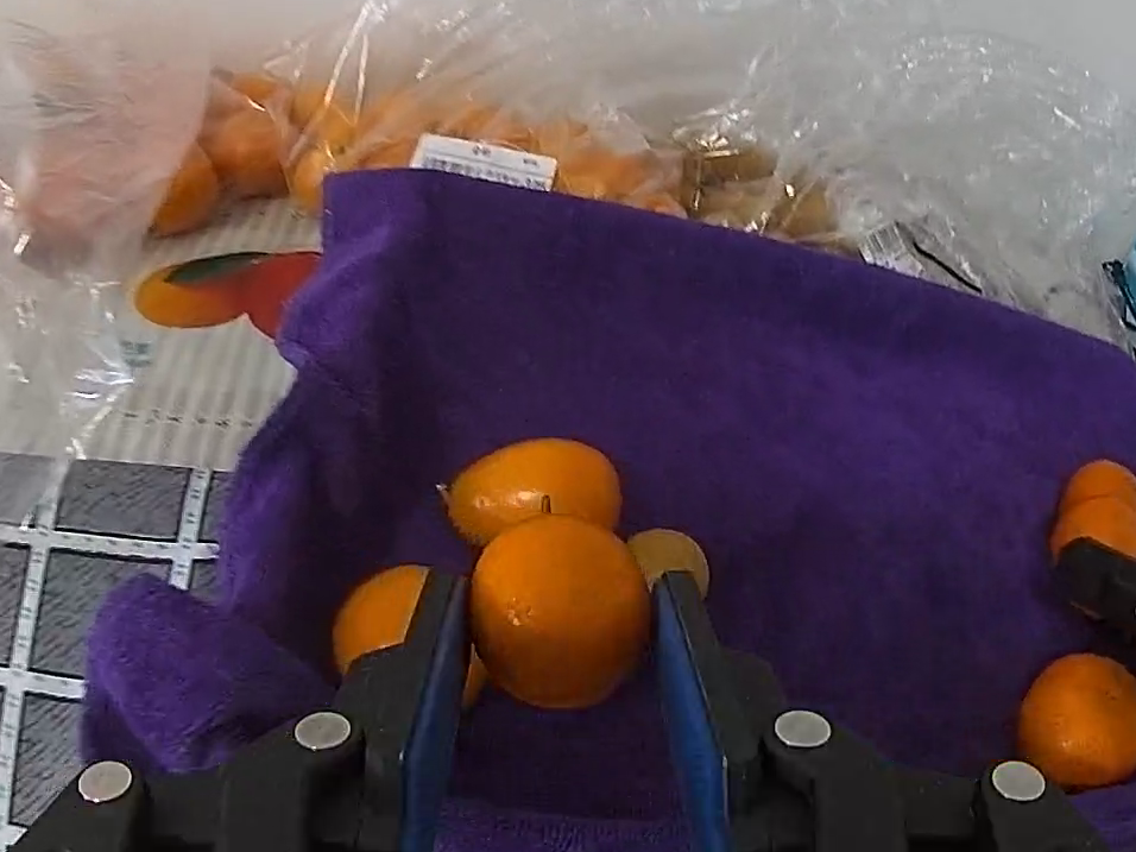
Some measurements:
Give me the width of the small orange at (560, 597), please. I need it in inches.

Roughly 1.1in.

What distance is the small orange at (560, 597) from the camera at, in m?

That's 0.107m.

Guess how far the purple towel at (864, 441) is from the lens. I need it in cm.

Roughly 23.8cm.

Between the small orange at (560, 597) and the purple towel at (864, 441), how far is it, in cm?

About 16.9cm.

